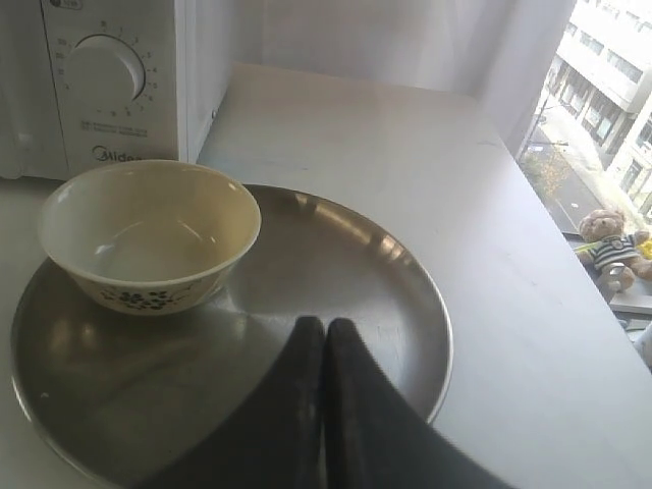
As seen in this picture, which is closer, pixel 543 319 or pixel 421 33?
pixel 543 319

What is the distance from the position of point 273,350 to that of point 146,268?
11.2 centimetres

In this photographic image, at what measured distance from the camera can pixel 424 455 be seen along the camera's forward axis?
67 mm

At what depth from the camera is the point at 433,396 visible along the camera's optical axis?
0.288 metres

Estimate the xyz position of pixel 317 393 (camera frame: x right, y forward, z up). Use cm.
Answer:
(-0.1, 8.6, -2.9)

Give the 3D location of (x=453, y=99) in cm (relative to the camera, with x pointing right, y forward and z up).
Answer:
(18.9, 73.9, 18.3)

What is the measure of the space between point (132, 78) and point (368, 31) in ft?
1.631

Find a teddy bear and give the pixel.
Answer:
[611, 238]

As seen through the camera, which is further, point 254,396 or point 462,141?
point 462,141

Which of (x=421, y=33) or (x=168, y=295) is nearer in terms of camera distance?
(x=168, y=295)

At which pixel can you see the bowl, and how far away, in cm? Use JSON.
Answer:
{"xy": [149, 234], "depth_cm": 37.4}

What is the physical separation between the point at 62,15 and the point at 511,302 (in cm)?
37.0

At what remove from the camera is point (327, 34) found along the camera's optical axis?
29.79 inches

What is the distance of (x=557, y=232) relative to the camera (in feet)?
1.555

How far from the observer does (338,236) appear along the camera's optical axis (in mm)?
412

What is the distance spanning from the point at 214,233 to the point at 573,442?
10.64 inches

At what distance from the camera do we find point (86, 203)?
0.344 metres

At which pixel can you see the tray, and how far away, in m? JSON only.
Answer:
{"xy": [386, 275], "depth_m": 0.379}

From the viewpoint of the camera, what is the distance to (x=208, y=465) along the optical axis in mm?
62

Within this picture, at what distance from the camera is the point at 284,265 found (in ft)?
1.241
